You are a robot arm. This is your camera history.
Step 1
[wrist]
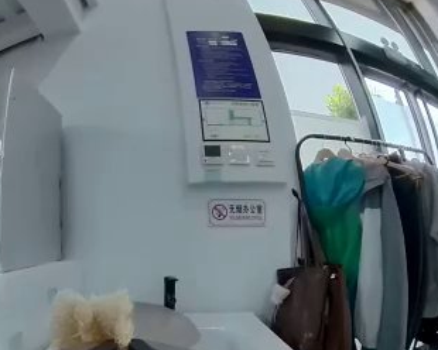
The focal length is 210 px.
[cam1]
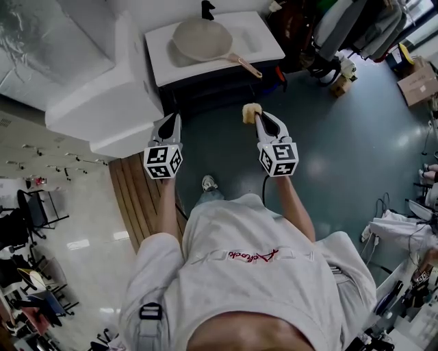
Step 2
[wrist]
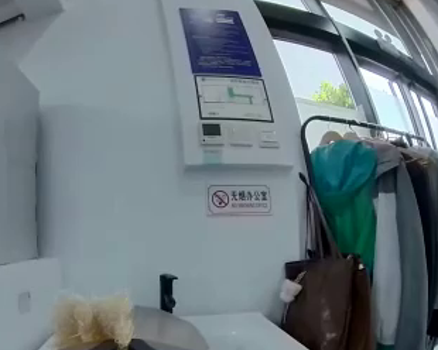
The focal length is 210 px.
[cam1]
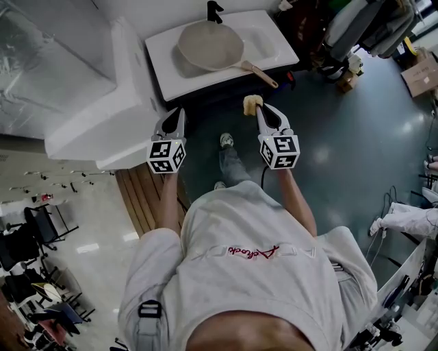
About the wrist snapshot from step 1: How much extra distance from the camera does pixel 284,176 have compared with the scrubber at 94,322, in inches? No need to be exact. 36 inches
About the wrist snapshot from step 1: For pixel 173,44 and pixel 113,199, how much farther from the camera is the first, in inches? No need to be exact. 12 inches
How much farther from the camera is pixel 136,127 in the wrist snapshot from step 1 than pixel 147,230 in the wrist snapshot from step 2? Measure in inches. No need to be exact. 10 inches
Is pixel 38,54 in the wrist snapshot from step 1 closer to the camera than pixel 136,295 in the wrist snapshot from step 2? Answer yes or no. No
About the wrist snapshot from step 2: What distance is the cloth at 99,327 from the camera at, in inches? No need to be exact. 3 inches
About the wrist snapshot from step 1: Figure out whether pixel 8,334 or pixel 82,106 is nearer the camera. Pixel 8,334
